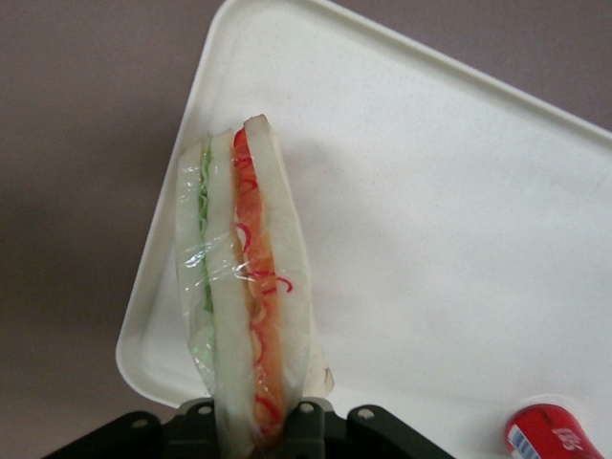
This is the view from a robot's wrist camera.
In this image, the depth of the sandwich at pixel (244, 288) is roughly 12.2 cm.
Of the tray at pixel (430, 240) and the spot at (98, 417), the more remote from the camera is the spot at (98, 417).
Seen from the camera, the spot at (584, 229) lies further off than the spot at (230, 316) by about 10.4 cm.
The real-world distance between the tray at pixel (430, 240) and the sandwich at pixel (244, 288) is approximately 14.3 cm.
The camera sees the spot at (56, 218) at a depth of 23.3 cm.
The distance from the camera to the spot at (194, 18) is 19.9 cm.
